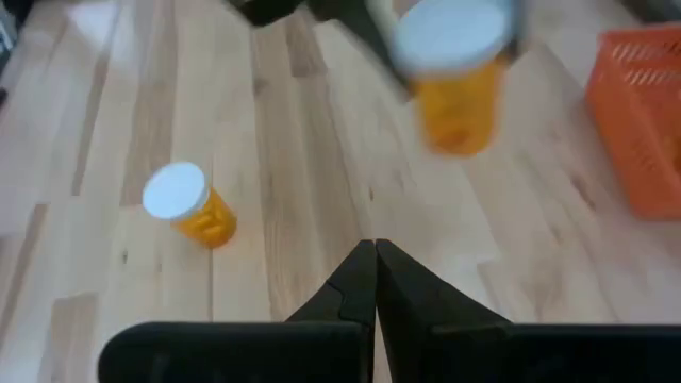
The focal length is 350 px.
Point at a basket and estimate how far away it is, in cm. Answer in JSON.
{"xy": [636, 126], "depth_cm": 23.4}
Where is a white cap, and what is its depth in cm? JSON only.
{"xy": [176, 193], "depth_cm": 23.4}
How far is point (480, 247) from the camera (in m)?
0.258
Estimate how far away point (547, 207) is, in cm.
26.6
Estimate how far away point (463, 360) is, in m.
0.046
